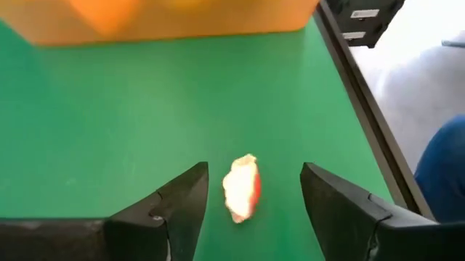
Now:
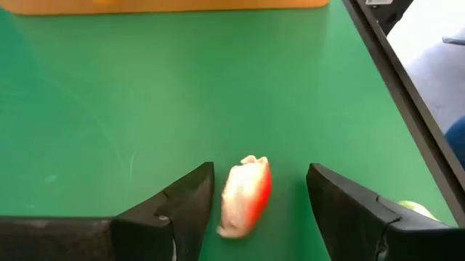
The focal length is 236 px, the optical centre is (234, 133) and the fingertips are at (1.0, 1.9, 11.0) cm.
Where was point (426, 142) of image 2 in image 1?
[381, 148]
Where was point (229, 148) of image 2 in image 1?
[222, 150]
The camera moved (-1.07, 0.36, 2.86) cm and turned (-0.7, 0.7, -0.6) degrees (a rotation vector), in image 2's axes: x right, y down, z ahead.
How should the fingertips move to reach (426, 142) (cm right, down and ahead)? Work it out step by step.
Match in image 1: (381, 148)
Lens distortion: small
Without the rotation = (381, 148) rotated by (0.7, -0.7, 0.6) degrees = (377, 147)
Disparity in x = 377 - 426 = -49 px
Pixels from centre = 377 - 234 = 143 px
Depth = (focal length * move right - pixels from centre * move ahead) / disparity = (236 * (-1.07) - 143 * 2.86) / (-49) = (-252.52 - 408.98) / (-49) = -661.5 / (-49) = 13.5 cm
Right of the camera: about 11.2 cm
Down from the camera: about 0.5 cm
From the fingertips = (right, down, depth) - fingertips = (11.2, 0.5, 13.5) - (1.0, 1.9, 11.0) = (10.2, -1.4, 2.5) cm
Would the fingertips close on that exact spot? no
